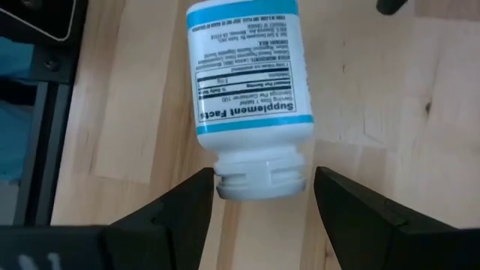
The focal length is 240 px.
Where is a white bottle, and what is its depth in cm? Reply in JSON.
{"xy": [253, 118], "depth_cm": 9.1}
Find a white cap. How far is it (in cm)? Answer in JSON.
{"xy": [257, 179], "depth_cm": 9.0}
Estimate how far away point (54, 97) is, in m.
0.138
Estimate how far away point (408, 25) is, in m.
0.128
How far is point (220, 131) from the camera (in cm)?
9.2
